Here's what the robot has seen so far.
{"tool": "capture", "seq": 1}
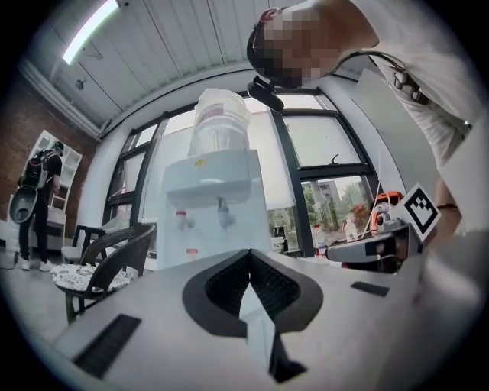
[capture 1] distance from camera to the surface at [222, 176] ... 28 centimeters
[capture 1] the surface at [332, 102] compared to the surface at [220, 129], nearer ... the surface at [220, 129]
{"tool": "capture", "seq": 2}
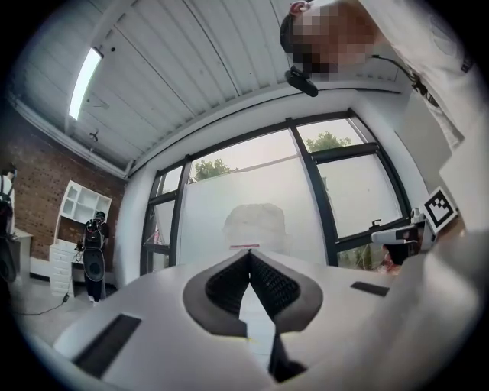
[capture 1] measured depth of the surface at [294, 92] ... 135 centimeters
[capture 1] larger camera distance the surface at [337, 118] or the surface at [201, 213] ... the surface at [337, 118]
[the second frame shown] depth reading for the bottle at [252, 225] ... 41 centimeters
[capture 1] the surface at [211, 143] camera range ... 36 centimeters
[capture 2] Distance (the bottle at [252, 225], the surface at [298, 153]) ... 105 centimeters
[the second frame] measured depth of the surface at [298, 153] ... 114 centimeters
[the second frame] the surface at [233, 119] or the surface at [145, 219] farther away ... the surface at [145, 219]
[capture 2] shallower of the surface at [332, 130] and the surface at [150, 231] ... the surface at [332, 130]
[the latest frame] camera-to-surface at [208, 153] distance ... 168 centimeters
